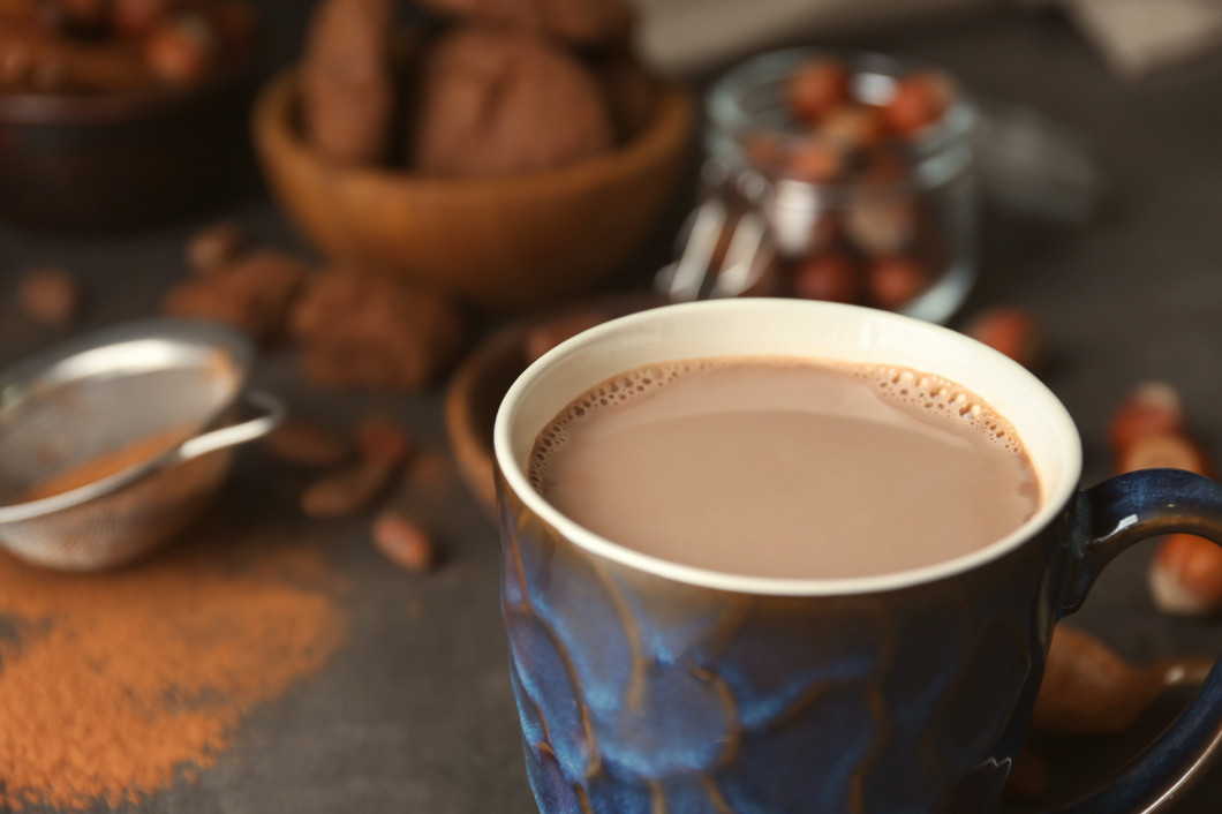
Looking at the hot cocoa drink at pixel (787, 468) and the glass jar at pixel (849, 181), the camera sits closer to the hot cocoa drink.
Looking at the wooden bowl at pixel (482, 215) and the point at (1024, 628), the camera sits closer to the point at (1024, 628).
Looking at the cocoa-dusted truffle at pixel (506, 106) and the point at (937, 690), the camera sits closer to the point at (937, 690).
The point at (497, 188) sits 43.4 cm from the camera.
